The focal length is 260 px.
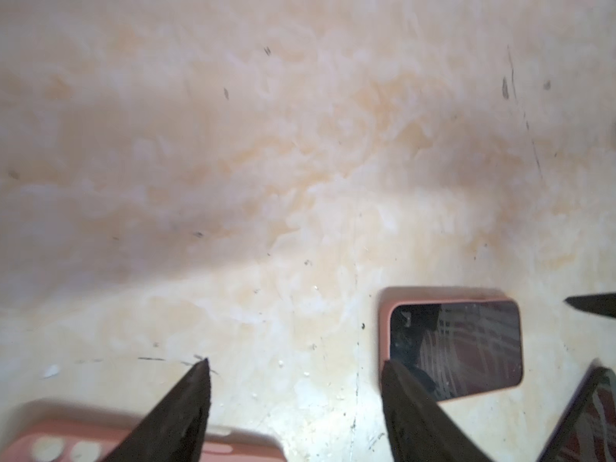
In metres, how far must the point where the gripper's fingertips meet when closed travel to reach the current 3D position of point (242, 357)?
0.088

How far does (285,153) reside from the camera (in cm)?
19.3

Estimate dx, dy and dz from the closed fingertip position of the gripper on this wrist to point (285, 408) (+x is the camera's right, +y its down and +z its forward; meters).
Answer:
(-0.011, 0.062, 0.082)

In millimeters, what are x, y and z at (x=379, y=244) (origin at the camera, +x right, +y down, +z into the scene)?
(57, 10, 215)

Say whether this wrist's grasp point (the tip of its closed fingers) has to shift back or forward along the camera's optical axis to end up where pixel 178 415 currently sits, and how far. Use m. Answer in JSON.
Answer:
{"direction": "back", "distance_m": 0.025}

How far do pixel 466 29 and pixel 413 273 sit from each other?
0.246m

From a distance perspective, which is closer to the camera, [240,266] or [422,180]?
[240,266]

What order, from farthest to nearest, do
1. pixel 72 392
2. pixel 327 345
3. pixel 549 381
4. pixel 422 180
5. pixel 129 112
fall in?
pixel 549 381 > pixel 422 180 > pixel 327 345 > pixel 129 112 > pixel 72 392

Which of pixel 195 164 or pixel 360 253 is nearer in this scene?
pixel 195 164

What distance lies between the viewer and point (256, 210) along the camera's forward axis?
0.181m

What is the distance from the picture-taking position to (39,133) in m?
0.141

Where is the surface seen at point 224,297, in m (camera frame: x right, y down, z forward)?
(-0.055, 0.040, 0.169)

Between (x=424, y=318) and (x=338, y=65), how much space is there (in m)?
0.205

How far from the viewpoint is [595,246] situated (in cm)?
32.0

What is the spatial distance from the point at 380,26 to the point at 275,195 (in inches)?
7.07

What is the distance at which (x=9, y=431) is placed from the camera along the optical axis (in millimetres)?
126

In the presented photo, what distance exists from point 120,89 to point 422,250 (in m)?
0.249

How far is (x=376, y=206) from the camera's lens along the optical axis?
21.7 cm

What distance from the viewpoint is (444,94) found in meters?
0.256

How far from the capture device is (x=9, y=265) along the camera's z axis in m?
0.132

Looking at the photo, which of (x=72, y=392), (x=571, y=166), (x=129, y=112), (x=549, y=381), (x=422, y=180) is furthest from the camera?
(x=571, y=166)

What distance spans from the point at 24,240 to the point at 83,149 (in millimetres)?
56

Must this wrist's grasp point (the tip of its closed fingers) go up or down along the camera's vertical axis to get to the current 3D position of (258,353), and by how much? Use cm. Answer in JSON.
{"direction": "down", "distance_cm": 2.6}

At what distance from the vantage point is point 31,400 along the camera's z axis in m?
0.130

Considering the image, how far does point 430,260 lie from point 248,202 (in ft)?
0.535

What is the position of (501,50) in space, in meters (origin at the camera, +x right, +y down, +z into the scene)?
(0.211, -0.184, 0.291)
